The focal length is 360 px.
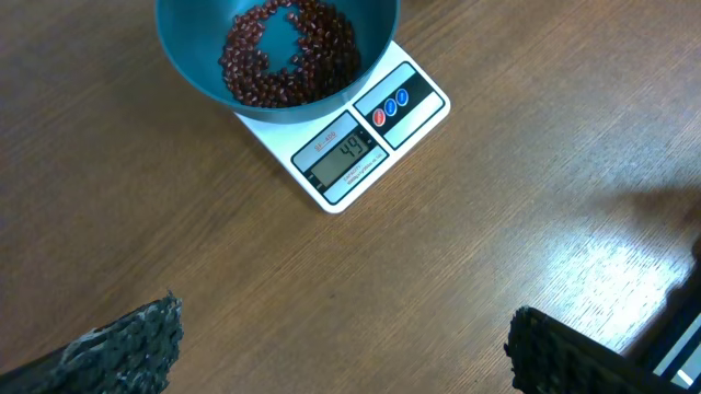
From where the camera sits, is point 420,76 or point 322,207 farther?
point 420,76

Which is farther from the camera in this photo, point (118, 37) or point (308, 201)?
point (118, 37)

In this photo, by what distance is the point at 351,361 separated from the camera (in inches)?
11.47

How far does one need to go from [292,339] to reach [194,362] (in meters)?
0.08

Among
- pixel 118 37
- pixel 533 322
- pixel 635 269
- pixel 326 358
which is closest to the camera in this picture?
pixel 533 322

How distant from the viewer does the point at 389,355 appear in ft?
0.96

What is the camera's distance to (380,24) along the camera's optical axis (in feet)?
0.94

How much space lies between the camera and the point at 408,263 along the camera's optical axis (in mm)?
310

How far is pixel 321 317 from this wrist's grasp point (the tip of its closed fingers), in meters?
0.21

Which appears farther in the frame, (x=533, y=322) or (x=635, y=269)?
(x=635, y=269)

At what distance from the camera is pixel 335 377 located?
11.37 inches

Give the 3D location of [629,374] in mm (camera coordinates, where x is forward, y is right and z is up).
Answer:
(61, 48, -31)

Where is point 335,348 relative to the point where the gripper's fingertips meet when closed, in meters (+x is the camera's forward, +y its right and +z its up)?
(0.198, -0.012, -0.091)

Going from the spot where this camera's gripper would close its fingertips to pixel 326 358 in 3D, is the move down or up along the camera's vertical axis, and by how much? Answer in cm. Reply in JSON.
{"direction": "down", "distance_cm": 9.8}

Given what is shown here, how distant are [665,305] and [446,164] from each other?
0.23m

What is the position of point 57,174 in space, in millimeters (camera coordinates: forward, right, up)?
(321, -268, 22)

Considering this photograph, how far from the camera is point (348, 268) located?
0.31 meters

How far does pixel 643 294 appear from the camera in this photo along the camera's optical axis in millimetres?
308

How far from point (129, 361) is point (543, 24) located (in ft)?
1.43

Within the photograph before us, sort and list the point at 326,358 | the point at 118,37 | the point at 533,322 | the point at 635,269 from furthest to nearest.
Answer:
the point at 118,37 > the point at 635,269 > the point at 326,358 > the point at 533,322

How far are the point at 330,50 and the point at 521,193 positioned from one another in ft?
0.70

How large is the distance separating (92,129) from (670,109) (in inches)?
21.98

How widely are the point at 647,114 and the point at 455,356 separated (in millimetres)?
300

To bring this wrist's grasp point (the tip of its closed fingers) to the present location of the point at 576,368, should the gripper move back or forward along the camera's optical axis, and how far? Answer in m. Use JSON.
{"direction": "back", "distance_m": 0.023}

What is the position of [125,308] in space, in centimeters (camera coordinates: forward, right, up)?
(29.7, -19.0, -9.3)

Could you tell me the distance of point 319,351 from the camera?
29.3 centimetres

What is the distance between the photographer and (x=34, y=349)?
28.9 centimetres
